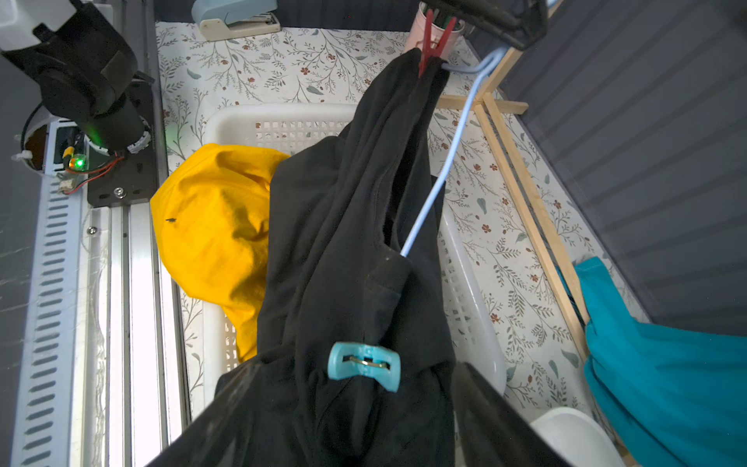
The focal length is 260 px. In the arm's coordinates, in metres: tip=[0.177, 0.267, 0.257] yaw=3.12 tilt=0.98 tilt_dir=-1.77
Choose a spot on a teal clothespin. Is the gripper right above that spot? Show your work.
Teal clothespin: pixel (356, 359)
Spot straight below the gripper: (342, 378)
Offset right in the picture ≈ 0.008 m
Offset up in the picture ≈ 0.008 m
Picture right, in the arm's axes = (cos(yaw), sin(yaw)) = (cos(3.12), sin(3.12)) = (-1.000, 0.022)
Picture up, in the arm's axes = (-sin(yaw), cos(yaw)) = (-0.022, -1.000)
Move = offset right × picture right + offset up × picture up = 0.008 × (-1.000, 0.022) + 0.008 × (-0.022, -1.000) = (-0.008, -0.008) m
Goal = tip + move = (0.177, 0.267) + (-0.008, -0.008) = (0.169, 0.259) m
Length of the move = √((-0.008)² + (-0.008)²) = 0.011 m
Lined up (within 0.02 m)? 0.011 < 0.02, so yes
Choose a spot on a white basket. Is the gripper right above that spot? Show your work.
White basket: pixel (284, 127)
Spot straight below the gripper: (342, 378)
Offset right in the picture ≈ -0.067 m
Offset up in the picture ≈ 0.263 m
Picture right, in the arm's axes = (cos(yaw), sin(yaw)) = (cos(3.12), sin(3.12)) = (-1.000, 0.022)
Picture up, in the arm's axes = (-sin(yaw), cos(yaw)) = (-0.022, -1.000)
Move = offset right × picture right + offset up × picture up = -0.067 × (-1.000, 0.022) + 0.263 × (-0.022, -1.000) = (0.061, -0.264) m
Goal = tip + move = (0.177, 0.267) + (0.061, -0.264) = (0.238, 0.003) m
Length of the move = √(0.061² + (-0.264)²) = 0.271 m
Lined up (within 0.02 m)? 0.271 ≥ 0.02, so no
